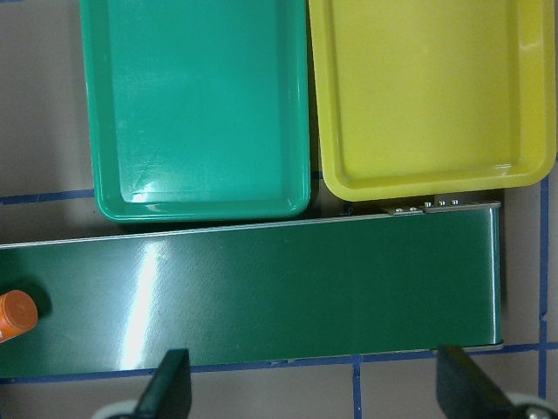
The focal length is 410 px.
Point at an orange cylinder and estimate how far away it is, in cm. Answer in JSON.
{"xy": [18, 309], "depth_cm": 42.8}
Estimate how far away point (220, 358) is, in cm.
45.0
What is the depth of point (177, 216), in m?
0.481
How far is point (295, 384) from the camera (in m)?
0.526
